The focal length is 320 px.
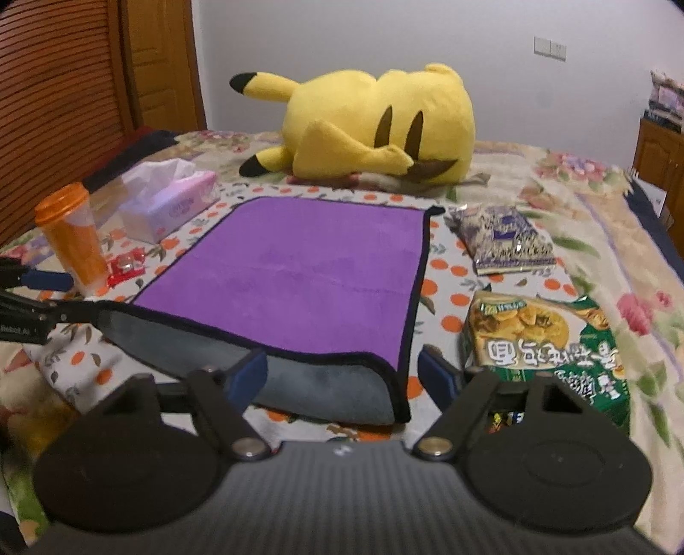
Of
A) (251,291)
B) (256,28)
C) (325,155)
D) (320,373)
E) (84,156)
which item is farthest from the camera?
(256,28)

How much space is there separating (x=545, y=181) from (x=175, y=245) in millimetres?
762

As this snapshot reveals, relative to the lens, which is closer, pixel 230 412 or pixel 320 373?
pixel 230 412

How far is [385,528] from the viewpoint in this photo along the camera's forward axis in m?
0.036

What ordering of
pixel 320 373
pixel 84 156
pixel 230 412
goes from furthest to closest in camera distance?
pixel 84 156 → pixel 320 373 → pixel 230 412

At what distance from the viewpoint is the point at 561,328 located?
0.687 feet

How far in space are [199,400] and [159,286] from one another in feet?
1.006

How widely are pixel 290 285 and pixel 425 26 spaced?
1525 mm

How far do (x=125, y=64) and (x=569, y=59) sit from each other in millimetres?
1852

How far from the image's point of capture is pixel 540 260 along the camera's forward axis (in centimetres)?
33.4

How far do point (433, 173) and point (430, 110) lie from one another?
0.117 m

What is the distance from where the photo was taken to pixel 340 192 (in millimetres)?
511

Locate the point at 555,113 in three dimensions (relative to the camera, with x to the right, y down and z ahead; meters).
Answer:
(1.059, -0.833, 1.149)

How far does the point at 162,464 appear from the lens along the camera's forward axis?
0.045 meters

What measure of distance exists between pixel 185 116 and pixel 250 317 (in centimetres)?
185.5

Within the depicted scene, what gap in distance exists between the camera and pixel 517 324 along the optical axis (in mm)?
215

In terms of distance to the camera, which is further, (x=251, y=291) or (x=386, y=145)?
(x=386, y=145)

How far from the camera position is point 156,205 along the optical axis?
1.288ft

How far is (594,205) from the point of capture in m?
0.524

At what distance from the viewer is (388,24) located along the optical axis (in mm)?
1157

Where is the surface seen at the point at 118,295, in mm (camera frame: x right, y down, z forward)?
(-277, 18, 318)

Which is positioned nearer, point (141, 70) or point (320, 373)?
point (320, 373)

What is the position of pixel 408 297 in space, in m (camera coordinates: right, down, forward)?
(0.063, 0.016, 0.302)
